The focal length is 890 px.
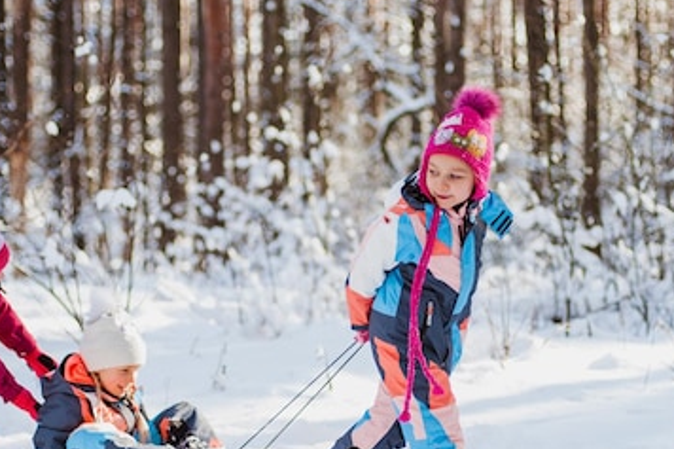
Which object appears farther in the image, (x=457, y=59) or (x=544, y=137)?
(x=457, y=59)

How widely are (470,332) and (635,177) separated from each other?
1.55 metres

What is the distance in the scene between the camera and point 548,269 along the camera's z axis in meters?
8.22

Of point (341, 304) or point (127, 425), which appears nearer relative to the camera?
point (127, 425)

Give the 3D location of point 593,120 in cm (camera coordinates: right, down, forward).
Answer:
(343, -139, 1195)

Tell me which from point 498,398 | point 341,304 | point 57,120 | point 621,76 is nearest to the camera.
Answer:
point 498,398

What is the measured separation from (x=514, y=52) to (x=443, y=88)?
537 cm

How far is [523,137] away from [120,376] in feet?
34.4

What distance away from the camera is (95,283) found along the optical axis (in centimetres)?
757

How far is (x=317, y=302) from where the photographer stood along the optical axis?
767 cm

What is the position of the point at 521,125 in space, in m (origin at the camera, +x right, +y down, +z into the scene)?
(3.48, -1.85, 16.87)

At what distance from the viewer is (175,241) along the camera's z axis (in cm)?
1158

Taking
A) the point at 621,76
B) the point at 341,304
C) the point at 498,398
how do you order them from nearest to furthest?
the point at 498,398 → the point at 341,304 → the point at 621,76

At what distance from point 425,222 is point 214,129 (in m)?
9.58

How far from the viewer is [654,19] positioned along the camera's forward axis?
2242 centimetres

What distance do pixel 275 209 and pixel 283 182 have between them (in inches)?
89.0

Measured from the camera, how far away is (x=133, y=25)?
17.1 m

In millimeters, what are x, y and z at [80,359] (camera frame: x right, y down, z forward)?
(-1001, 526, 3487)

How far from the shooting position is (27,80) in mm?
14523

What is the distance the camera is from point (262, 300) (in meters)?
7.34

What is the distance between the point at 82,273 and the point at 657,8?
20.3 meters

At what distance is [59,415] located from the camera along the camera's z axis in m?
3.43

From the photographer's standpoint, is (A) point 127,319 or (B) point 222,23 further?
(B) point 222,23
